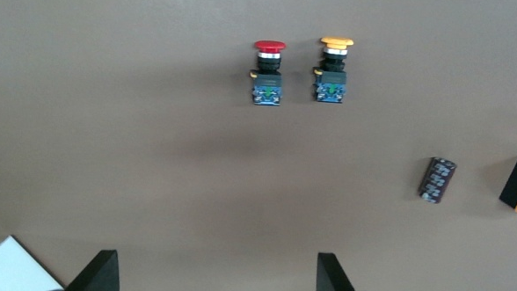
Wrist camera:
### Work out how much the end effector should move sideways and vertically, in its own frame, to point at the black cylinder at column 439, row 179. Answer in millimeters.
right 291 mm, then down 36 mm

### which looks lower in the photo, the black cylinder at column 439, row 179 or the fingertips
the fingertips

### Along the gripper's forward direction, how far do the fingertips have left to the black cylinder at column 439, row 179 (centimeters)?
30.9 cm

